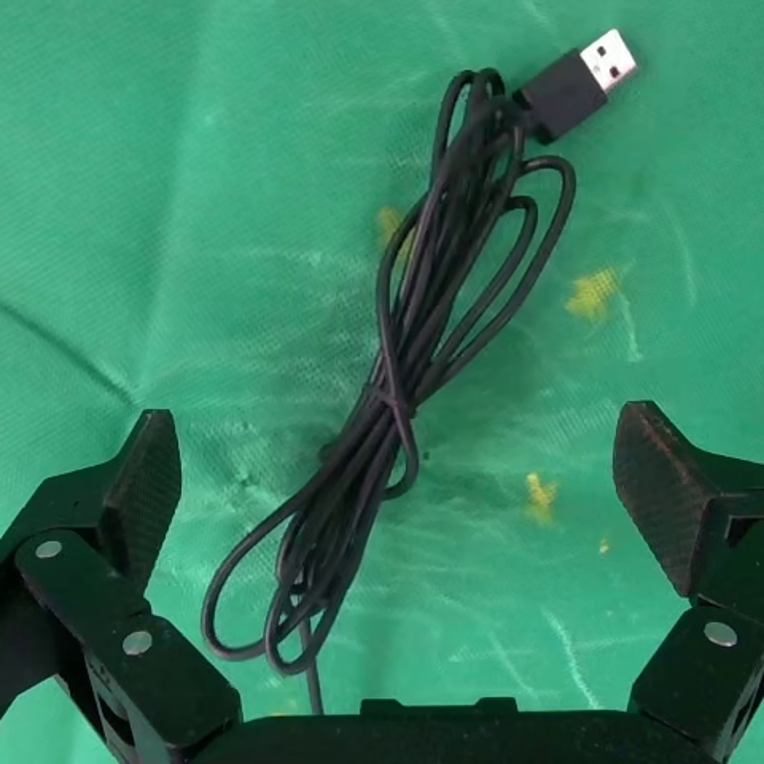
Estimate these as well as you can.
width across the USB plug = 1.5 cm
